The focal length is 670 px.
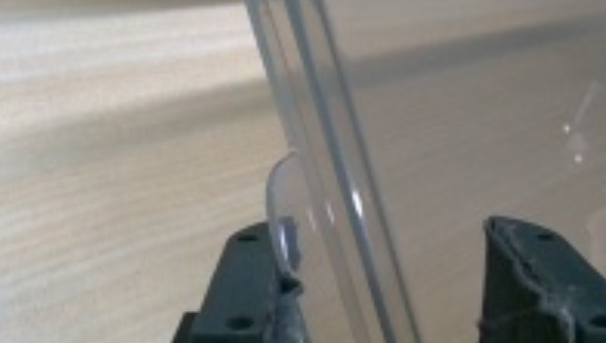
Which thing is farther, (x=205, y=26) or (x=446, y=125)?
(x=205, y=26)

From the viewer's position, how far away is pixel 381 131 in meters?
0.15

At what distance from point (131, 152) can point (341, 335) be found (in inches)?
3.48

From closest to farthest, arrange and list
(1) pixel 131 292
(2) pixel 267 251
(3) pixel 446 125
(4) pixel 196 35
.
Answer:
(2) pixel 267 251 < (1) pixel 131 292 < (3) pixel 446 125 < (4) pixel 196 35

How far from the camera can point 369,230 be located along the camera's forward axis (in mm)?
92

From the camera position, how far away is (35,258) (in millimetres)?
144

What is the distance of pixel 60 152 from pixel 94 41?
0.04m

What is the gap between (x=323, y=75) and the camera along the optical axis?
0.10 metres

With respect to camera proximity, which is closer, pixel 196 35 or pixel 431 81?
pixel 431 81

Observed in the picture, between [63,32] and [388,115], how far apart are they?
88 mm

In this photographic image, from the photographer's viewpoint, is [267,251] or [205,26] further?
[205,26]

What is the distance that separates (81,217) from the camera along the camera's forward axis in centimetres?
15.5

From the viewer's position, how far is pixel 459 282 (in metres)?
0.15

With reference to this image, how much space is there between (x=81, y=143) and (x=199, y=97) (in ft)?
0.12

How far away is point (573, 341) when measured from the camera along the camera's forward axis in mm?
72

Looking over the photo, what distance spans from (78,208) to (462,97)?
101 millimetres

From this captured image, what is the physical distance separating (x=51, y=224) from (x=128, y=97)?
0.04 metres

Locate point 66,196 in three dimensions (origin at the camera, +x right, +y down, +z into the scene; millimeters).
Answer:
(-54, 6, 156)

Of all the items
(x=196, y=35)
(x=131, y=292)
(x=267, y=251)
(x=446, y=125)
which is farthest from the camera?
(x=196, y=35)

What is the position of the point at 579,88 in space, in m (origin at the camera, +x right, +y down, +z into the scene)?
(0.090, -0.027, 0.216)

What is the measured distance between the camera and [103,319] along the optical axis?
0.14m

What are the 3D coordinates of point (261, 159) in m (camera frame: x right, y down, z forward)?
(-0.011, -0.003, 0.190)

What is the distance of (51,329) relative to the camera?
0.450 feet
